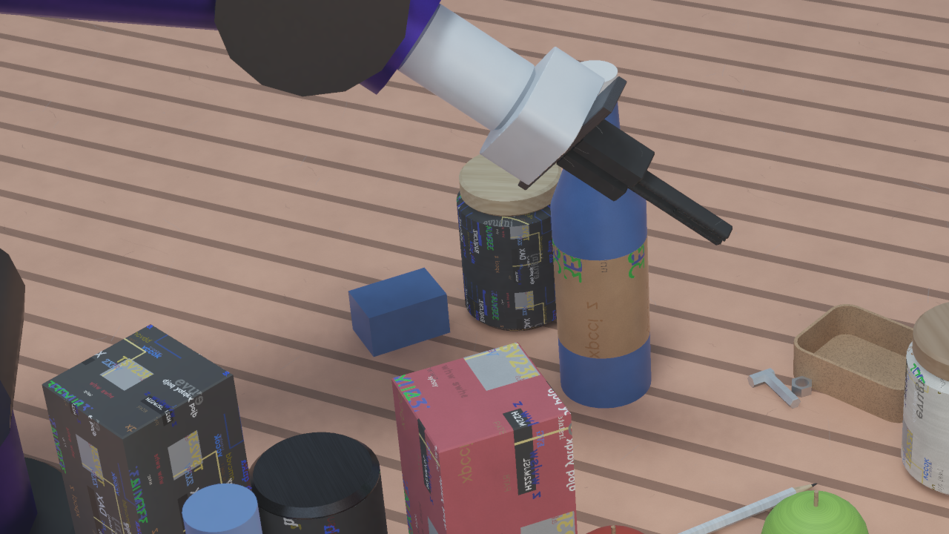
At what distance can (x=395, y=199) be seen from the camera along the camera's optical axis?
1607mm

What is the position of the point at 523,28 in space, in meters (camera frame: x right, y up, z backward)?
(0.043, 0.207, -1.830)

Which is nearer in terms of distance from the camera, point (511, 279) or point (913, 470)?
point (913, 470)

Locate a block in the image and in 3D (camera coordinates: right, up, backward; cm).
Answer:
(399, 311), at (-5.1, -3.0, -142.7)

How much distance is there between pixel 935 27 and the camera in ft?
5.841

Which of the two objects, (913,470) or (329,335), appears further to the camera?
(329,335)

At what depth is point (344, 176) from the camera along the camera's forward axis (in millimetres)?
1641

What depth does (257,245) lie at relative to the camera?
5.136ft

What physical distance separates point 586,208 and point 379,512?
24.6cm

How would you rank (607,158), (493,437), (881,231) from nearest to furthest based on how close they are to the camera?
(493,437) < (607,158) < (881,231)

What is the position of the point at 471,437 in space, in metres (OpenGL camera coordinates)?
(-0.002, -0.083, -1.028)

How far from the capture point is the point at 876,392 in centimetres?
133.5

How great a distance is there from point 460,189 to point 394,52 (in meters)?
0.284

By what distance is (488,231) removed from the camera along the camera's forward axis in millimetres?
1403

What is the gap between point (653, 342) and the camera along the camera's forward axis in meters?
1.429

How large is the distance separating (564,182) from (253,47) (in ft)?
0.835

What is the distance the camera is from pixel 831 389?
4.469ft

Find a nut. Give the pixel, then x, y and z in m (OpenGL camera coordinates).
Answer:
(801, 386), at (0.213, -0.078, -1.376)

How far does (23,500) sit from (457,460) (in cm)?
33.6
